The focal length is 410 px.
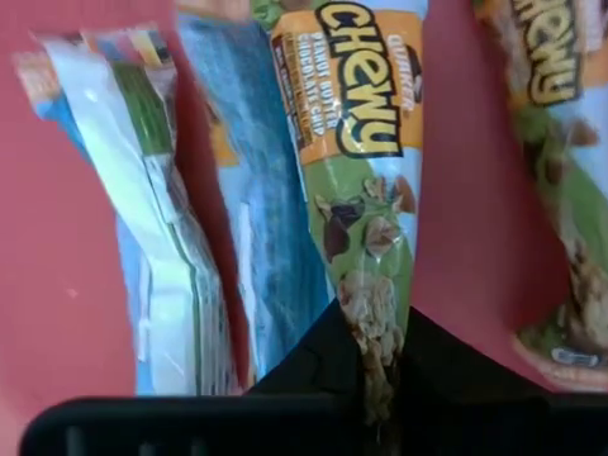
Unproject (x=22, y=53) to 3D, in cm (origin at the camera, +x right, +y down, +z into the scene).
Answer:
(-8.4, -5.2, 12.6)

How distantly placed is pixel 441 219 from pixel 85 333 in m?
0.131

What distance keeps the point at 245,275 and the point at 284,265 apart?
0.013 metres

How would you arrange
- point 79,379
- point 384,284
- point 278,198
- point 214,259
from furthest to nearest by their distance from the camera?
point 79,379 > point 214,259 > point 278,198 > point 384,284

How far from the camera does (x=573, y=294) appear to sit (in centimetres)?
9.7

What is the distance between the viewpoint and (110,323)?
14.9 cm

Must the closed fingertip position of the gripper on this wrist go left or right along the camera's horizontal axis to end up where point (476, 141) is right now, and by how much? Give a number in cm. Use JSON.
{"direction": "right", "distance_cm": 3.4}

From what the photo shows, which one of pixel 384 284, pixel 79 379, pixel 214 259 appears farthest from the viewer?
pixel 79 379

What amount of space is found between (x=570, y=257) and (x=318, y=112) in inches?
2.72

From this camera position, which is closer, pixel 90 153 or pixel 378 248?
pixel 378 248

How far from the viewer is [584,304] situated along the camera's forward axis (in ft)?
0.311

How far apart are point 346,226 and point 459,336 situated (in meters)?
0.077

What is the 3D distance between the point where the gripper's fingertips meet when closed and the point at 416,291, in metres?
0.029

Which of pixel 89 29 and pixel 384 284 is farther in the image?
pixel 89 29

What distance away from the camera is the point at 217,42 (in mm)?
107

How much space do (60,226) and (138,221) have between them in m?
0.043

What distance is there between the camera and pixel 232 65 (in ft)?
0.351

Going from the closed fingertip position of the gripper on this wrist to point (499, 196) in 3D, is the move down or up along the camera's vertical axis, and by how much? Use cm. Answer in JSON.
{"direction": "up", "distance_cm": 2.9}

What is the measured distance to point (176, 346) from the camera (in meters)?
0.126

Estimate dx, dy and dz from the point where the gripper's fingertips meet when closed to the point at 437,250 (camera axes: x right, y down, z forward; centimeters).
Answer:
(2.6, -1.3, 1.6)

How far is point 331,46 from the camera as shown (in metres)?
0.080

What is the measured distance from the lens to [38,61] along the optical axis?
11.0 centimetres

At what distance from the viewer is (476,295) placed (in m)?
0.127

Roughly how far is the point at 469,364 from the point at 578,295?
5.0 cm

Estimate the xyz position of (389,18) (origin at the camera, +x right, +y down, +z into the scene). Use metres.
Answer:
(0.017, -0.042, 0.081)

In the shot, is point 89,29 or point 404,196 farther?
point 89,29

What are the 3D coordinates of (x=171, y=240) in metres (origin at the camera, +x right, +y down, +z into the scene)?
(-0.038, 0.004, 0.120)
